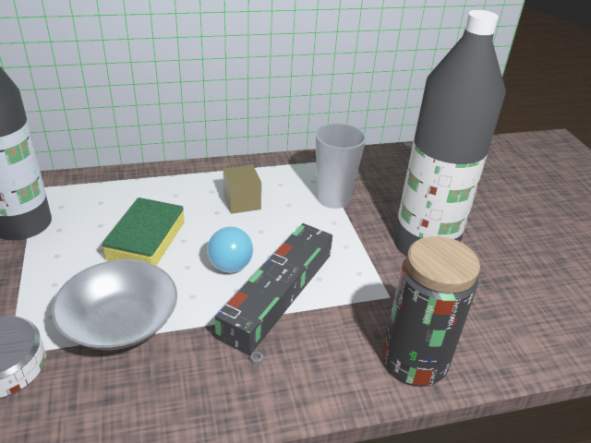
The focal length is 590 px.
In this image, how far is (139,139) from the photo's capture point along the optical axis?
3.826 ft

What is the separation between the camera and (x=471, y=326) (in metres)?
0.684

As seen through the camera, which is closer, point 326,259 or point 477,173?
point 477,173

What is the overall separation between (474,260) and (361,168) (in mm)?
418

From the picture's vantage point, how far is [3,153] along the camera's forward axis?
68.2 cm

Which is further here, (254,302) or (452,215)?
(452,215)

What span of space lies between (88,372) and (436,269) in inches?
14.45

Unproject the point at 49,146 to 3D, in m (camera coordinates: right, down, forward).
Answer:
(-0.475, -0.145, 1.129)

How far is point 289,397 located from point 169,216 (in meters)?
0.300

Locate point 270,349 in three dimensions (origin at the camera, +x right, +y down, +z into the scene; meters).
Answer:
(-0.028, 0.140, 0.641)

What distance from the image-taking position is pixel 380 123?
128.1 cm

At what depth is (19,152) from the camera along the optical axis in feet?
2.285

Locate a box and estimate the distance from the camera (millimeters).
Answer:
(272,289), 659 millimeters

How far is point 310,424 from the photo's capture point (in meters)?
0.571

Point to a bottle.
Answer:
(452, 137)

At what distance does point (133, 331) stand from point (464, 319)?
0.351 metres

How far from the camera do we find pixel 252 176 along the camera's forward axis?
2.688 feet

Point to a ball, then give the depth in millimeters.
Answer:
[230,249], 695 millimeters

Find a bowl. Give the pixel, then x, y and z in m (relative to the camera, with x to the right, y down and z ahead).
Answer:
(114, 304), at (-0.208, 0.095, 0.674)

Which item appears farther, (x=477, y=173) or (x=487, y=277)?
(x=487, y=277)

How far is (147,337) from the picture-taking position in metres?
0.604
